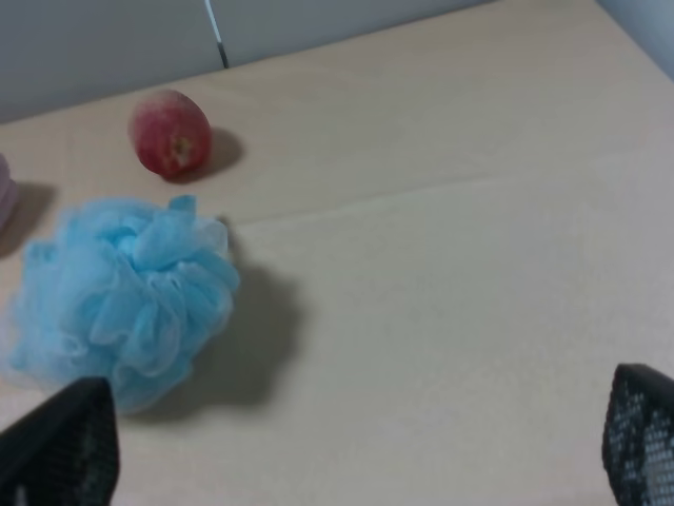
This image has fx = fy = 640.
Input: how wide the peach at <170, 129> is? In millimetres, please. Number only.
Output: 64
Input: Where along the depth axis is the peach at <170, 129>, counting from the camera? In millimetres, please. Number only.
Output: 531
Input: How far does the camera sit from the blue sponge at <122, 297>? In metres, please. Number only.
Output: 0.362
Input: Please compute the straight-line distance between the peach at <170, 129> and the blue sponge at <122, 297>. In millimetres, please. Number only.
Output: 212
